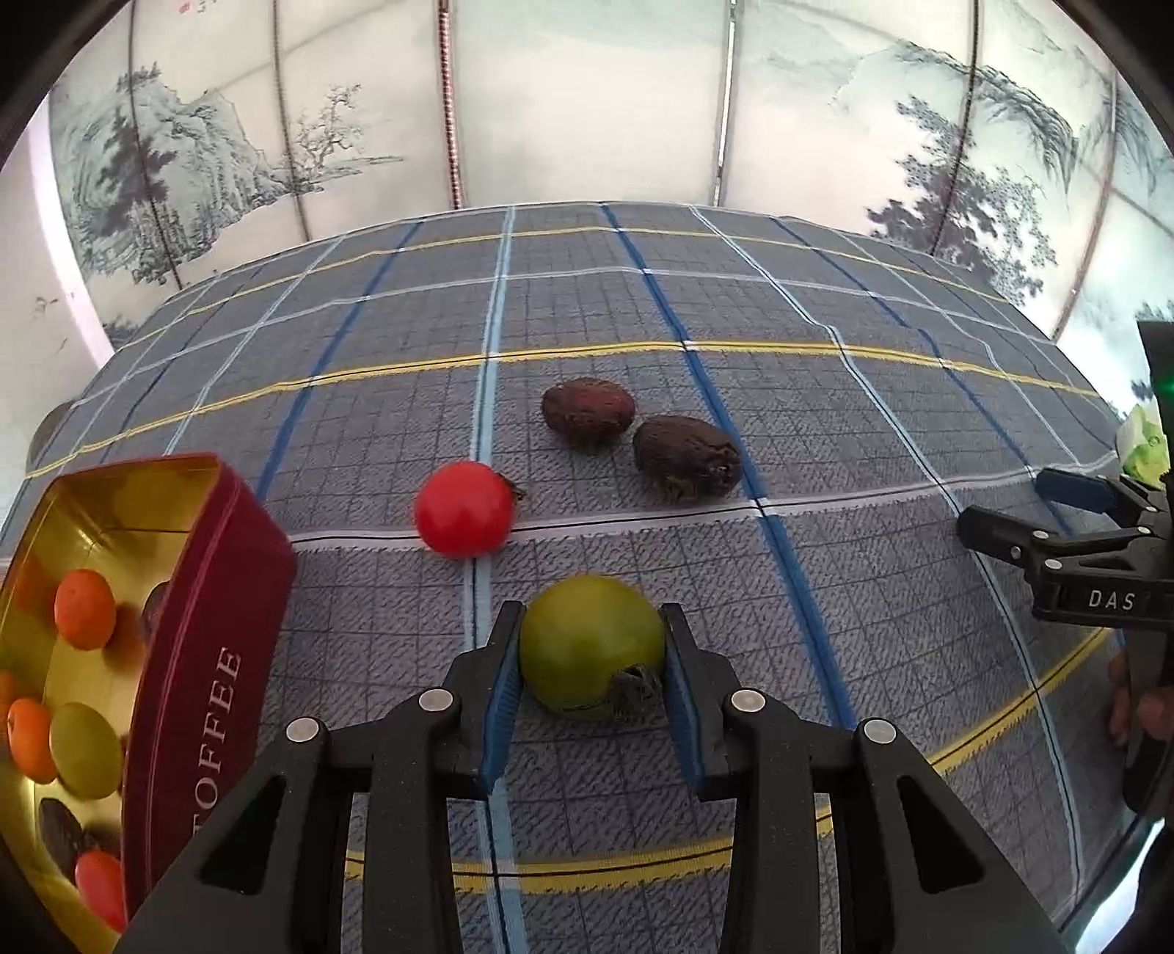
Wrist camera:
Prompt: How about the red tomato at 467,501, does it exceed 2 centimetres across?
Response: Yes

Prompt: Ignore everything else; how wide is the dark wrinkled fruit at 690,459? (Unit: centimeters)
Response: 3.5

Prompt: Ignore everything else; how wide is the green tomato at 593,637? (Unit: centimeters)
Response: 3.3

